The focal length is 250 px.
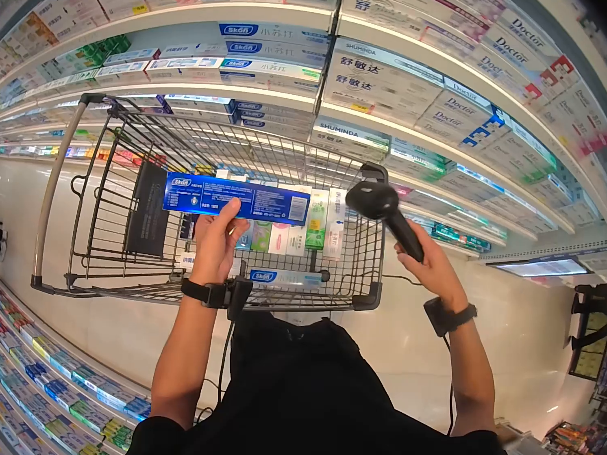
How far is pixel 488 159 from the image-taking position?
534mm

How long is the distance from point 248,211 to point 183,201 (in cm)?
10.0

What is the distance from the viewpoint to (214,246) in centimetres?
33.8

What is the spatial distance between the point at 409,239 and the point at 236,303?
29.0 centimetres

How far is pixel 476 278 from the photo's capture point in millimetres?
1506

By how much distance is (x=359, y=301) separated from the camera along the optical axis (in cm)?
54.7

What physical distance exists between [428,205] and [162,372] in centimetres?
104.7

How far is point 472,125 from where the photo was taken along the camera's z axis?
1.451ft

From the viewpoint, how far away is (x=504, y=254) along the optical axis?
3.566 feet

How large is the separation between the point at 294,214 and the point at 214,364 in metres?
0.646

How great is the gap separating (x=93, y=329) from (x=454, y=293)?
5.942 feet

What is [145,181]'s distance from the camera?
0.596 meters

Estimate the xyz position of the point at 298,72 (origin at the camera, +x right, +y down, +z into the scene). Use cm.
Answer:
(-0.5, -34.2, 47.5)

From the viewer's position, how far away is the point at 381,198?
36.1cm

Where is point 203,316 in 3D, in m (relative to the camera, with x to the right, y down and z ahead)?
(-0.142, 0.127, 0.321)

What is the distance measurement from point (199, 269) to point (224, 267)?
0.131 ft

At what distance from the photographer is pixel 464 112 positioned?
41.8 centimetres

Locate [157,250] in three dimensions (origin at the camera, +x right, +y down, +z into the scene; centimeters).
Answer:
(-43.1, 6.5, 65.1)
